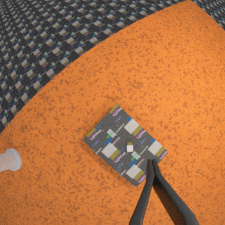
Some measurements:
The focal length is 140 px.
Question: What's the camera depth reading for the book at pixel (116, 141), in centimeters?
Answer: Approx. 42.4 centimetres.

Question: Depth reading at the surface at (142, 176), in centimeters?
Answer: Approx. 40.6 centimetres.

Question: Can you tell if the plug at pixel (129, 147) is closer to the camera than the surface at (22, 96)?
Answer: Yes.

